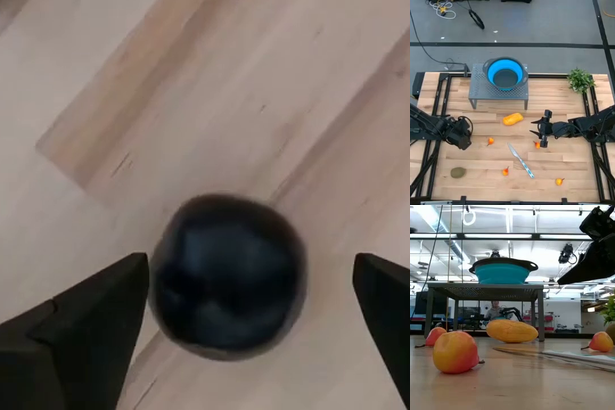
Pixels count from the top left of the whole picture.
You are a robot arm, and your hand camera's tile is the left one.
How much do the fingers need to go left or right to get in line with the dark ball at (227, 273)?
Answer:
Left 0.8 centimeters
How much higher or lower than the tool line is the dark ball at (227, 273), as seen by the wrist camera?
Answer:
Down 0.4 centimeters
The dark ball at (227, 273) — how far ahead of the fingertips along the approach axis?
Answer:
0.7 centimeters
